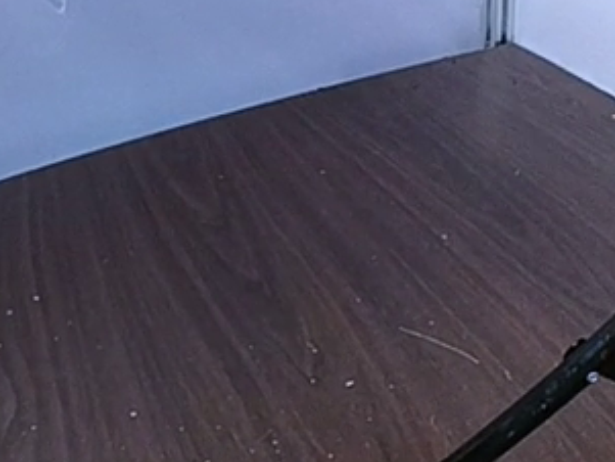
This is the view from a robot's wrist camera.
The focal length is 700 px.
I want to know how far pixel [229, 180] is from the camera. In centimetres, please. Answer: Pixel [229, 180] sits about 58.1 cm away.
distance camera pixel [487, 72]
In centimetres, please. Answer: It's 72.1 cm away.
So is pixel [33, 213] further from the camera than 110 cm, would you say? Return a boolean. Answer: false
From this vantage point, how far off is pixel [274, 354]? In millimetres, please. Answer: About 417 mm.
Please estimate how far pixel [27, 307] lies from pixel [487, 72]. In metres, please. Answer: That's roughly 0.521 m.
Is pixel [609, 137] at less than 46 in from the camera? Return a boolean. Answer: true
